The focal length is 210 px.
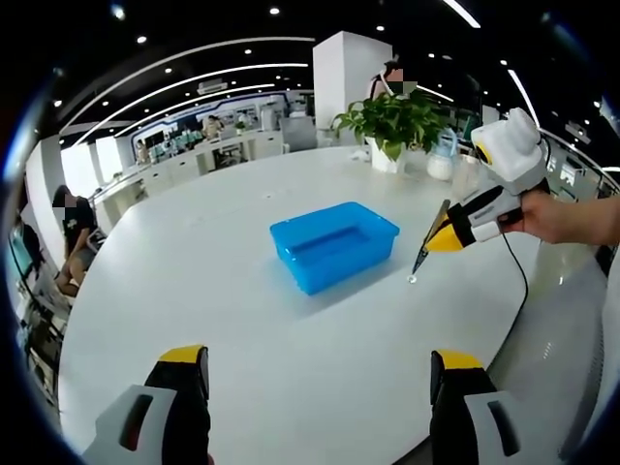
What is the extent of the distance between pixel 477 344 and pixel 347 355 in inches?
6.75

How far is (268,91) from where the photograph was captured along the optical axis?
163.61 inches

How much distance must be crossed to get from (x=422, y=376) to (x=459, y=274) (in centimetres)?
19.0

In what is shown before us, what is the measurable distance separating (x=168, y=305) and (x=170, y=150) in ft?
17.370

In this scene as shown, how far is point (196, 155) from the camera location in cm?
189.6

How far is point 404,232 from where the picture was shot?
1.256 ft

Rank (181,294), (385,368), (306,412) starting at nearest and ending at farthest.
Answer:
1. (306,412)
2. (385,368)
3. (181,294)

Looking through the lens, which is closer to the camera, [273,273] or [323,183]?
[273,273]

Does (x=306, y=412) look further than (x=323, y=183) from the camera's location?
No

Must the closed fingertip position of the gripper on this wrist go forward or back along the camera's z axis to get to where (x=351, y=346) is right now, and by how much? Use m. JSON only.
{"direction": "forward", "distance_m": 0.094}

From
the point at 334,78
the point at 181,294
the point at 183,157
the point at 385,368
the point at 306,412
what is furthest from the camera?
the point at 334,78

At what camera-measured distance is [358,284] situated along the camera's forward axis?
284 mm

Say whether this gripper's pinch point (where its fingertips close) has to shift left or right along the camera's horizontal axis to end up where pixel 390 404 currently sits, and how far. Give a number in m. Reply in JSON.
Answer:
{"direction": "right", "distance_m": 0.066}

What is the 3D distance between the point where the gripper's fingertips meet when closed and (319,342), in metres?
0.111

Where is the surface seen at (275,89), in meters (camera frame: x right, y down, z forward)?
(-1.232, -4.363, 4.186)

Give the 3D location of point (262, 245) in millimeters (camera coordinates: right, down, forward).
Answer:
(-108, -9, 365)

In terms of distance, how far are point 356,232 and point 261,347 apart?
26.3 centimetres

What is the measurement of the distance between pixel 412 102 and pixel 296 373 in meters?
0.780

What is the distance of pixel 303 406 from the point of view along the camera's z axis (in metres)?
0.157

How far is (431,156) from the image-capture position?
0.636 meters

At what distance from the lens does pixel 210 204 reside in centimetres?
53.8

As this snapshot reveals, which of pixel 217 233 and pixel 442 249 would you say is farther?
pixel 217 233

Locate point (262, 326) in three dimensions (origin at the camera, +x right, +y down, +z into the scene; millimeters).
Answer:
(-73, 95, 233)

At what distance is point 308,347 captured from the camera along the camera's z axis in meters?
0.211

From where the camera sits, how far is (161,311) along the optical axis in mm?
242

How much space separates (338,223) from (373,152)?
49.5cm

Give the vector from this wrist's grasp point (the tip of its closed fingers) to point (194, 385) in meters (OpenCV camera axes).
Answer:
(-0.055, -0.003, -0.058)
